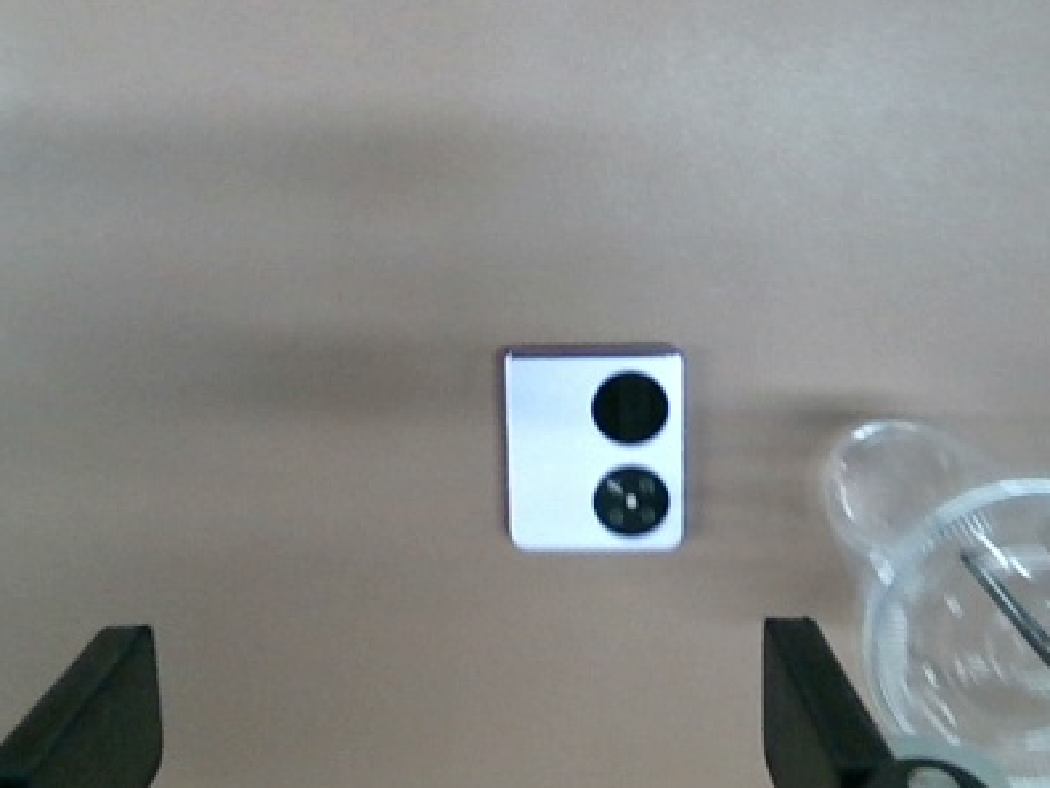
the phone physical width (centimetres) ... 7.6
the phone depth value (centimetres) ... 43.4
